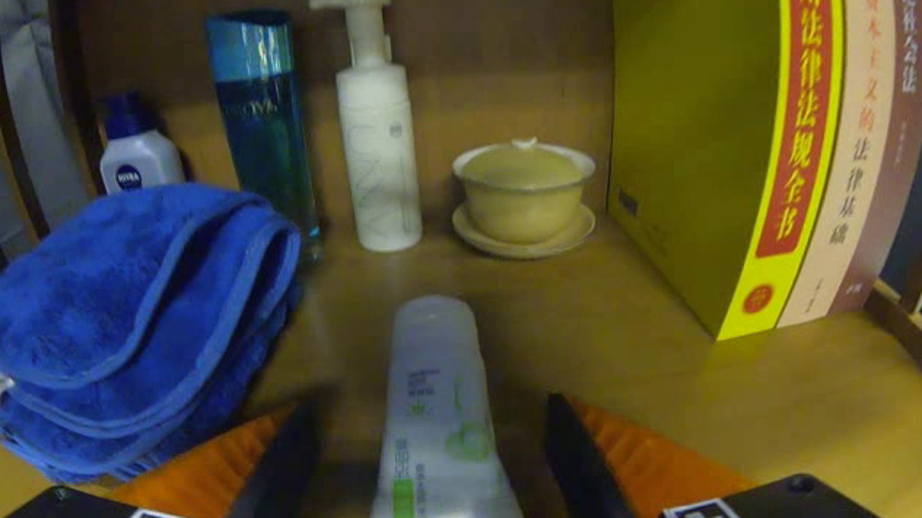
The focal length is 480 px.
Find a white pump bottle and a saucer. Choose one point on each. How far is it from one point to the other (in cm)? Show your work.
White pump bottle: pixel (377, 127), depth: about 28.3 cm
Saucer: pixel (525, 248), depth: about 29.7 cm
Gap in the image plane: about 12.5 cm
Depth gap = 29.7 - 28.3 = 1.4 cm
Total distance = sqrt(gap in the image plane^2 + depth gap^2) = sqrt(12.5^2 + 1.4^2) = 12.6 cm
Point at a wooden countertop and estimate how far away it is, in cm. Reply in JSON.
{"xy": [651, 339], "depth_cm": 21.7}
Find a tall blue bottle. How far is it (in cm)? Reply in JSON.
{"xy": [264, 113], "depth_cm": 26.7}
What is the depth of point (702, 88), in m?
0.194
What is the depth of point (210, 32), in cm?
23.8
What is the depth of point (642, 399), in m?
0.182
